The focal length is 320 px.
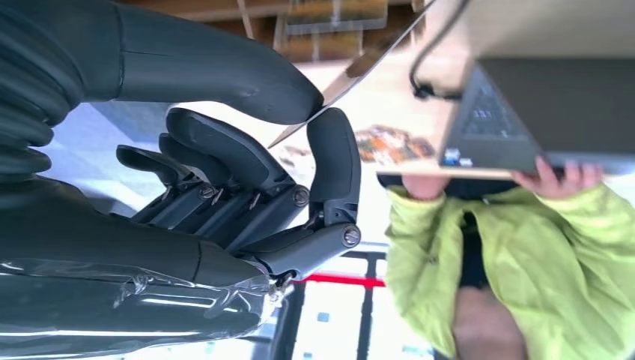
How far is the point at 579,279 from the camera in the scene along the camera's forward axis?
24.86 inches

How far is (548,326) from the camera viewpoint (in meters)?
0.63

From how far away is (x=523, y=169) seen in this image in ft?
1.84

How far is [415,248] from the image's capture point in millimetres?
880

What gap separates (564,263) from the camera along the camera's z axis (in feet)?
2.11

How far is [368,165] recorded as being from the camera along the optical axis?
689 mm

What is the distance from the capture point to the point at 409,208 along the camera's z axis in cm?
82.4

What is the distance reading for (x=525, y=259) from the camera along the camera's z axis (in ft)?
2.25

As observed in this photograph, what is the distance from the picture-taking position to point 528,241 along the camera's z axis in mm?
688
